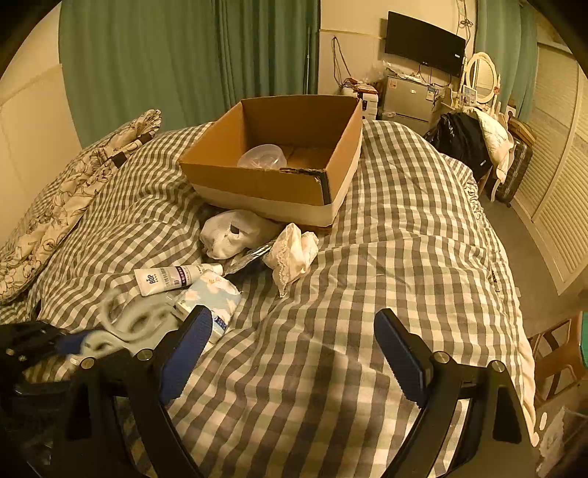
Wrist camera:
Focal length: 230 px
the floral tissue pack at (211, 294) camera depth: 226 millimeters.
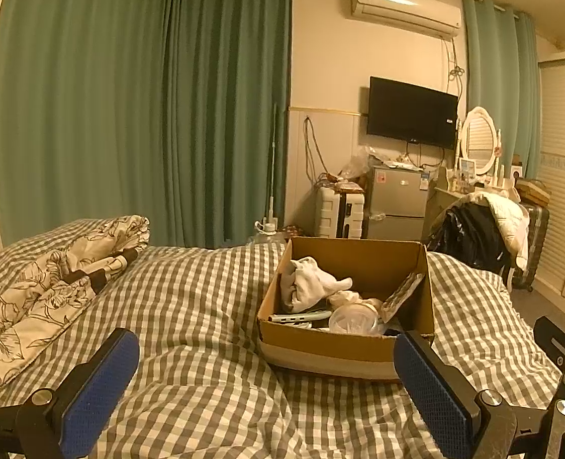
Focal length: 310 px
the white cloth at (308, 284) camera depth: 423 millimeters.
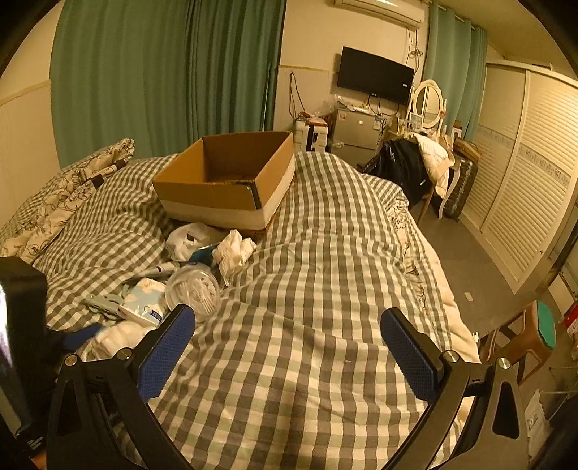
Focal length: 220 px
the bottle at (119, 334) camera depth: 145 millimeters.
